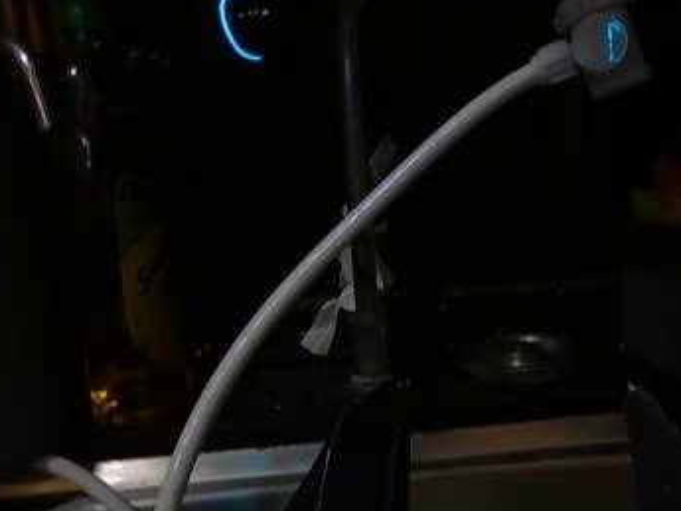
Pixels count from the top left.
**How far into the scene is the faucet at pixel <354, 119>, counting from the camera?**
49.2 centimeters

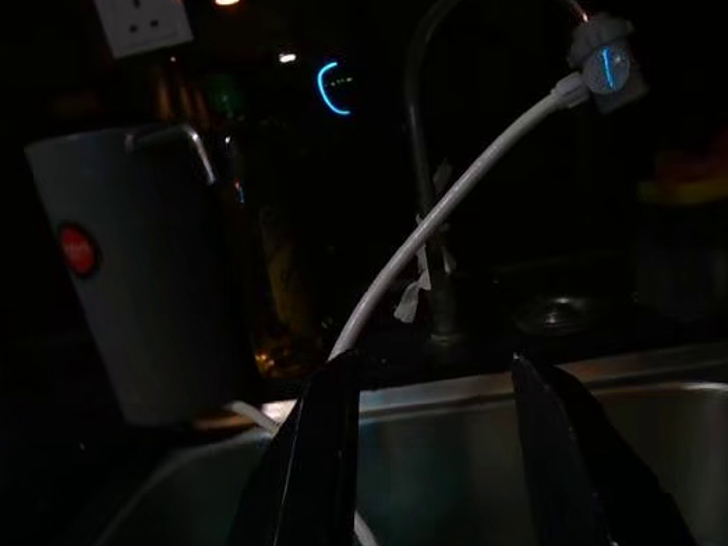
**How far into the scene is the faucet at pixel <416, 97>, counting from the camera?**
45.6 centimeters

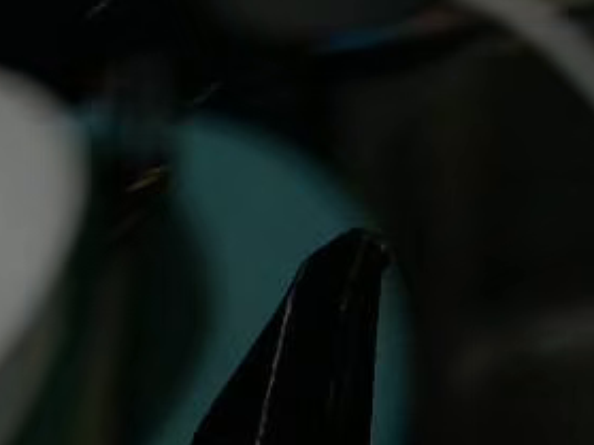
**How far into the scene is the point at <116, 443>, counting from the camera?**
19.2 centimeters

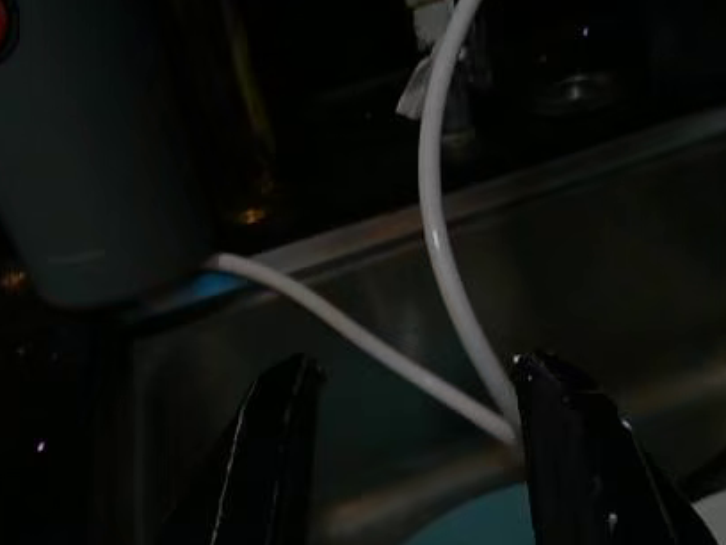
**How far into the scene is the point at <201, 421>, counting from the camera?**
39.4 centimeters

